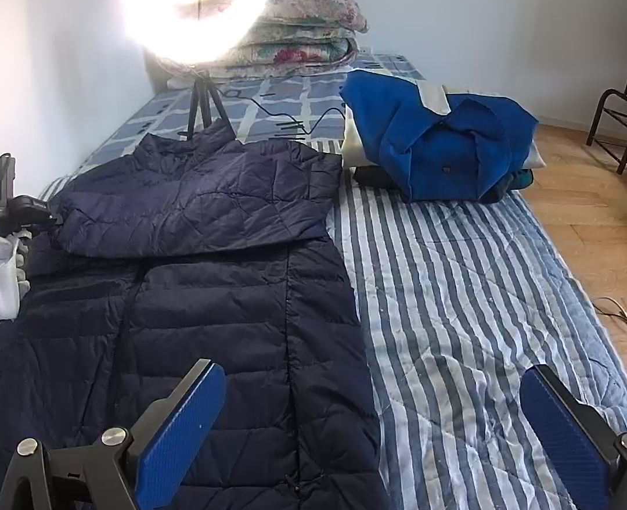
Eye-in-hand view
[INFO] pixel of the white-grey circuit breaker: can't see any white-grey circuit breaker
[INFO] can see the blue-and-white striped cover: yes
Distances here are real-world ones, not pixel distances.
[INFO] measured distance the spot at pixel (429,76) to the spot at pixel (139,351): 1.768 m
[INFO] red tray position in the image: red tray not found
